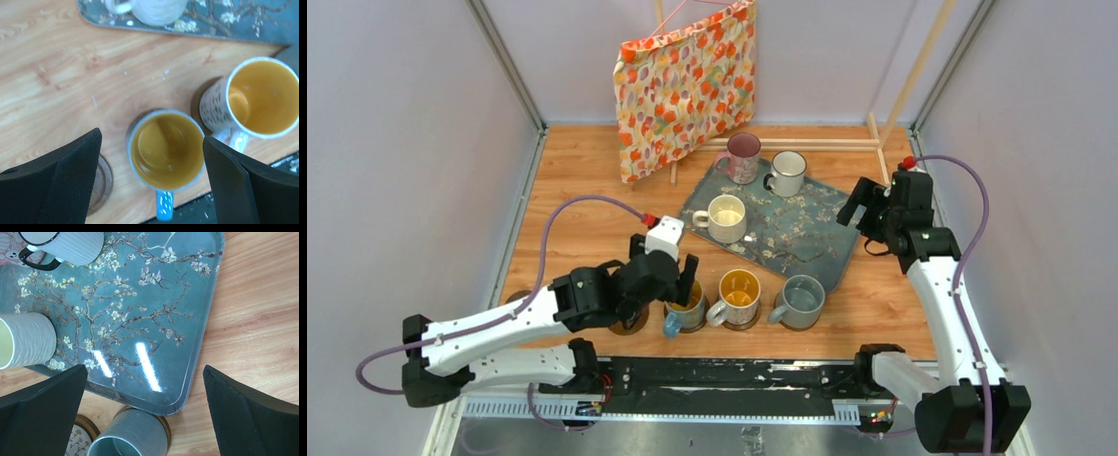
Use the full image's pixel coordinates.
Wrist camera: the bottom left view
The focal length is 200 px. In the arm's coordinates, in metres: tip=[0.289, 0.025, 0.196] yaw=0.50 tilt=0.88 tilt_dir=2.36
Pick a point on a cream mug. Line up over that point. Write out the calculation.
Cream mug: at (15, 340)
Spot straight below the gripper: (183, 352)
Gap right in the picture ≈ -0.246 m
Gap up in the picture ≈ 0.017 m
Picture right, in the arm's axes = (cos(yaw), sin(yaw)) = (cos(0.50), sin(0.50)) = (0.878, 0.479)
Picture up, in the arm's axes = (-sin(yaw), cos(yaw)) = (-0.479, 0.878)
Move = gap right × picture right + gap up × picture up = -0.246 × (0.878, 0.479) + 0.017 × (-0.479, 0.878) = (-0.224, -0.103) m
New position = tip + move = (0.289, 0.025) + (-0.224, -0.103) = (0.065, -0.078) m
Distance to move = √((-0.224)² + (-0.103)²) = 0.247 m
Already lined up (within 0.02 m)? 0.247 ≥ 0.02, so no
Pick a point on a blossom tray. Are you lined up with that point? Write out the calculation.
Blossom tray: at (187, 325)
Spot straight below the gripper: (183, 352)
Gap right in the picture ≈ 0.007 m
Gap up in the picture ≈ 0.040 m
Picture right, in the arm's axes = (cos(yaw), sin(yaw)) = (cos(0.50), sin(0.50)) = (0.878, 0.479)
Picture up, in the arm's axes = (-sin(yaw), cos(yaw)) = (-0.479, 0.878)
Move = gap right × picture right + gap up × picture up = 0.007 × (0.878, 0.479) + 0.040 × (-0.479, 0.878) = (-0.013, 0.038) m
New position = tip + move = (0.289, 0.025) + (-0.013, 0.038) = (0.276, 0.063) m
Distance to move = √((-0.013)² + 0.038²) = 0.040 m
Lined up (within 0.02 m)? 0.040 ≥ 0.02, so no
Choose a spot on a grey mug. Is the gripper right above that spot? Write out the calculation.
Grey mug: at (129, 441)
Spot straight below the gripper: (183, 352)
Gap right in the picture ≈ -0.052 m
Gap up in the picture ≈ -0.110 m
Picture right, in the arm's axes = (cos(yaw), sin(yaw)) = (cos(0.50), sin(0.50)) = (0.878, 0.479)
Picture up, in the arm's axes = (-sin(yaw), cos(yaw)) = (-0.479, 0.878)
Move = gap right × picture right + gap up × picture up = -0.052 × (0.878, 0.479) + (-0.110) × (-0.479, 0.878) = (0.007, -0.121) m
New position = tip + move = (0.289, 0.025) + (0.007, -0.121) = (0.296, -0.096) m
Distance to move = √(0.007² + (-0.121)²) = 0.121 m
Lined up (within 0.02 m)? 0.121 ≥ 0.02, so no
